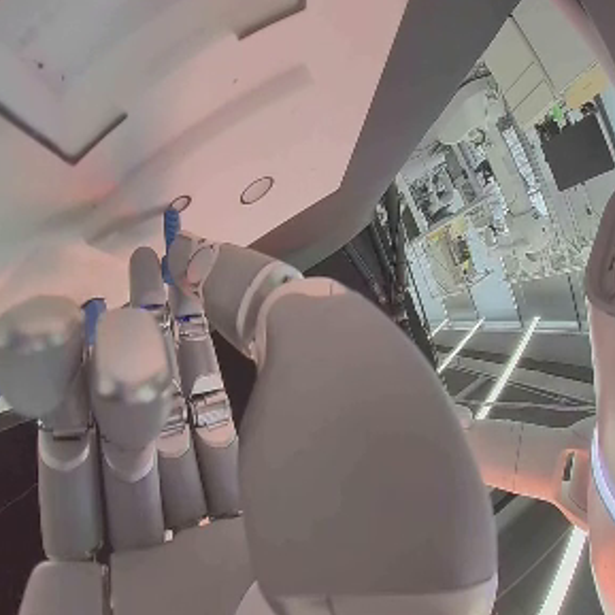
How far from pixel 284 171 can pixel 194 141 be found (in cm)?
8.1

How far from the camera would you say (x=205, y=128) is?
100mm

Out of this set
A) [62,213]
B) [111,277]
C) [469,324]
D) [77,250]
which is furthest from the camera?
[469,324]

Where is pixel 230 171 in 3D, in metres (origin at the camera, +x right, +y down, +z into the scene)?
(-0.037, -0.055, 0.136)

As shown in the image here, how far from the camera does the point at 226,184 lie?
0.144 meters

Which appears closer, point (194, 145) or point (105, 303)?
point (194, 145)

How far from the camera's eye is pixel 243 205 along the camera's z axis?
17.8cm

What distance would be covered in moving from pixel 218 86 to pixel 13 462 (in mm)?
930

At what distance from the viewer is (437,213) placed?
3421 millimetres

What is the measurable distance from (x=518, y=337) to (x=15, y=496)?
5.059 m

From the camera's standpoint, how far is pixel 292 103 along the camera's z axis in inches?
4.84

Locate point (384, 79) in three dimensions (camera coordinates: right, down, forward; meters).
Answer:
(0.047, -0.105, 0.149)

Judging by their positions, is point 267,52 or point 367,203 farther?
point 367,203

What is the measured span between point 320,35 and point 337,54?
0.017 m

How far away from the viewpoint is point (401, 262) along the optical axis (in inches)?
26.31

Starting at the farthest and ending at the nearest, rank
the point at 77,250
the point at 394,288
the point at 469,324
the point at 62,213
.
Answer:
the point at 469,324 > the point at 394,288 > the point at 77,250 > the point at 62,213

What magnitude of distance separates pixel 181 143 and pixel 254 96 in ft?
0.104

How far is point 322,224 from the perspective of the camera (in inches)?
14.50

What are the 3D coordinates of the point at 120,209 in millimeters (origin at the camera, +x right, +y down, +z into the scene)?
(-78, -36, 104)

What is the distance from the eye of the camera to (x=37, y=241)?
0.266ft

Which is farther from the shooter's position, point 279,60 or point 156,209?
point 156,209

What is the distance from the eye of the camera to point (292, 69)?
0.338ft
